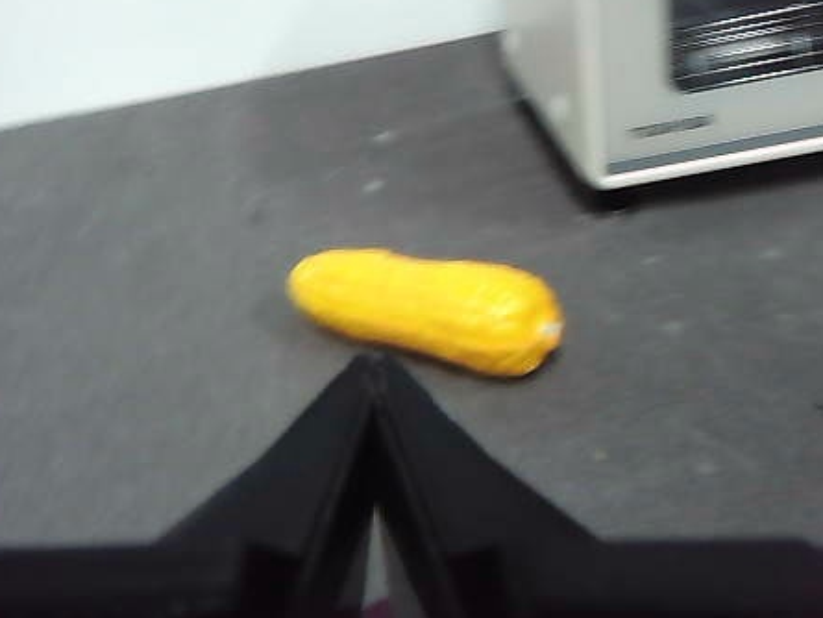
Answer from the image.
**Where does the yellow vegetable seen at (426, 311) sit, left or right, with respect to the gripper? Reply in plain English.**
The yellow vegetable seen at (426, 311)? right.

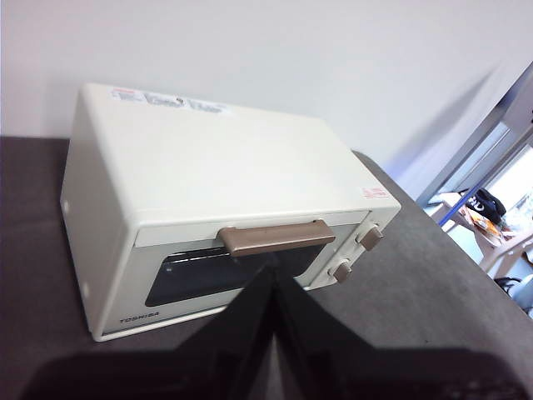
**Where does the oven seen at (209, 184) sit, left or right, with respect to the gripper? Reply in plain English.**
The oven seen at (209, 184)? left.

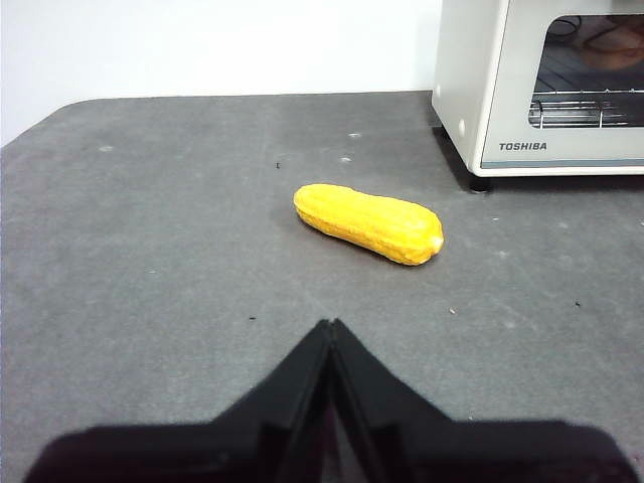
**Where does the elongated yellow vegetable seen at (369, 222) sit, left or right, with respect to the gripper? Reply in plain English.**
The elongated yellow vegetable seen at (369, 222)? right.

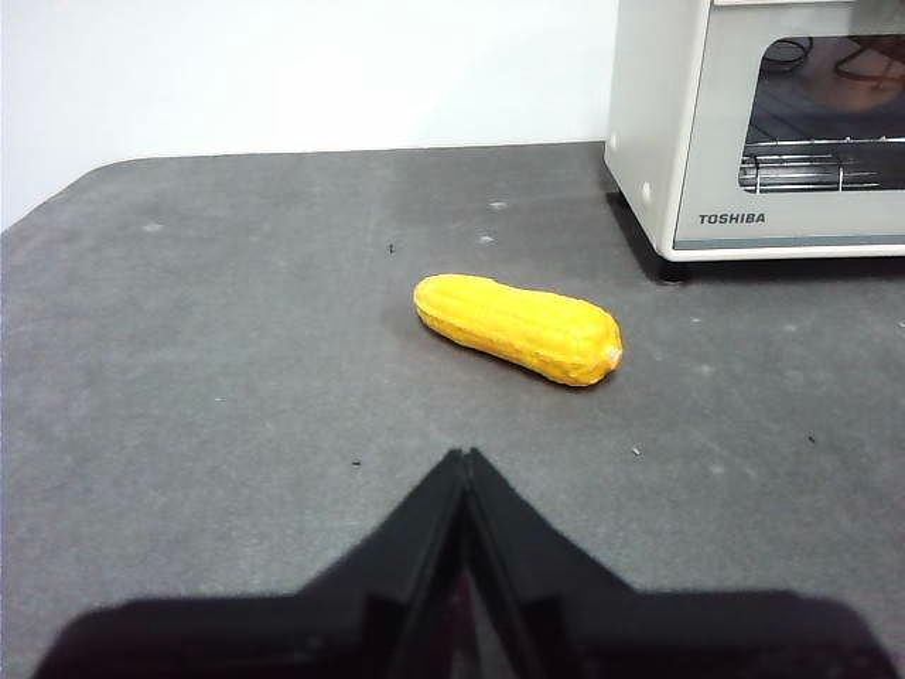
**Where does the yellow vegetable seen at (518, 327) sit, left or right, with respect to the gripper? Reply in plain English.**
The yellow vegetable seen at (518, 327)? right.

